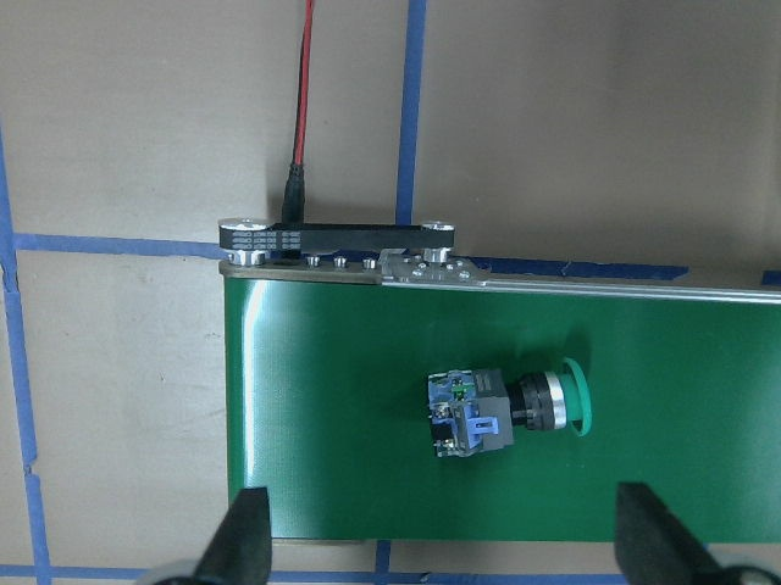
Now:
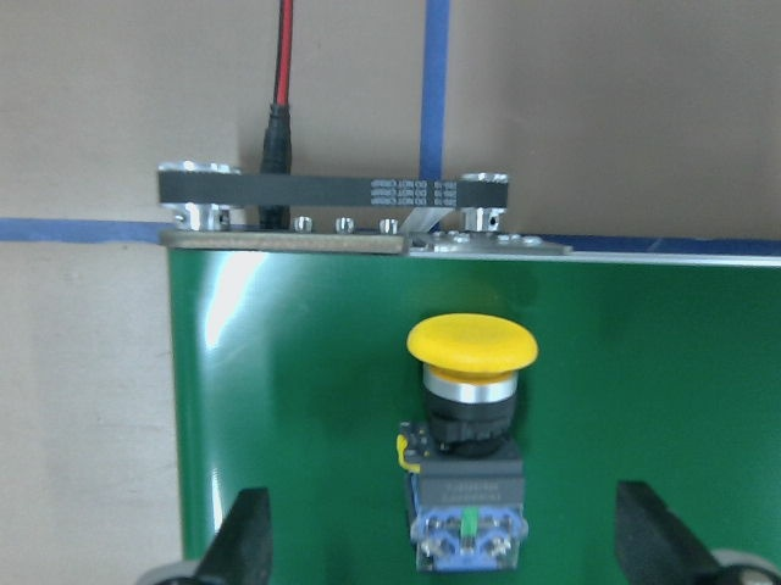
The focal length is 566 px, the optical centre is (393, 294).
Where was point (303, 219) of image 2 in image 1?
[313, 259]
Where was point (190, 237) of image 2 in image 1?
[240, 271]
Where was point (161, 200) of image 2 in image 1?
[220, 246]
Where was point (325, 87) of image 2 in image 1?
[329, 150]
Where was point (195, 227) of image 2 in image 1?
[243, 263]
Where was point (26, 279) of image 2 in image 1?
[112, 280]
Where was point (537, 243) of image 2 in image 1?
[467, 277]
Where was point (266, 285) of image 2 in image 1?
[289, 302]
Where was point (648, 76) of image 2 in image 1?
[564, 147]
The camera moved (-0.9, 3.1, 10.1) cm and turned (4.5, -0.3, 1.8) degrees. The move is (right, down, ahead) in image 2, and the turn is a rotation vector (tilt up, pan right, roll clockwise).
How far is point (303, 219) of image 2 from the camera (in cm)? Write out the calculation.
Match in image 1: (313, 259)
Lens distortion: small
Corrected for the turn = (313, 259) rotated by (-4.5, 0.3, -1.8) degrees = (316, 306)
Parallax in y = 306 - 219 = 87 px
Pixels from centre = 306 - 294 = 12 px
Depth = (focal length × move down - pixels from centre × move ahead) / parallax = (566 × 3.1 - 12 × 10.1) / 87 = (1754.6 - 121.2) / 87 = 1633.4 / 87 = 18.8 cm
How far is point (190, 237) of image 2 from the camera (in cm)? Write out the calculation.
Match in image 1: (240, 271)
Lens distortion: small
Corrected for the turn = (240, 271) rotated by (-4.5, 0.3, -1.8) degrees = (243, 320)
Parallax in y = 320 - 237 = 83 px
Pixels from centre = 320 - 294 = 26 px
Depth = (focal length × move down - pixels from centre × move ahead) / parallax = (566 × 3.1 - 26 × 10.1) / 83 = (1754.6 - 262.6) / 83 = 1492 / 83 = 18.0 cm
